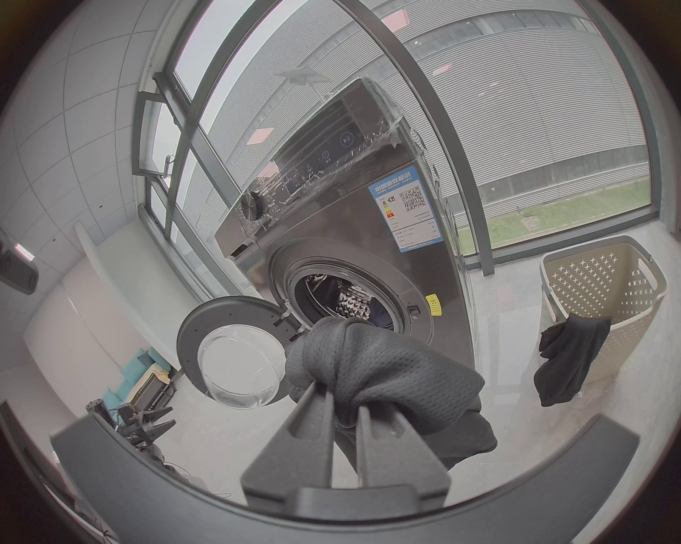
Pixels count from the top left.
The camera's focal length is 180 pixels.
> In terms of depth, which comes first from the camera: the spot at x=492, y=374 or the spot at x=221, y=259?
The spot at x=492, y=374.
> In terms of depth, which comes first from the camera: the spot at x=206, y=262 or the spot at x=259, y=163?
The spot at x=259, y=163.
> In terms of depth, which comes first from the camera: the spot at x=319, y=119 or the spot at x=507, y=303?
The spot at x=319, y=119.
> the depth at the spot at x=369, y=150? In centimetres, please.
Approx. 19.3 cm.
> need distance the spot at x=206, y=262 to the spot at x=221, y=259
In centimetres, please.
Approx. 29.7 cm.
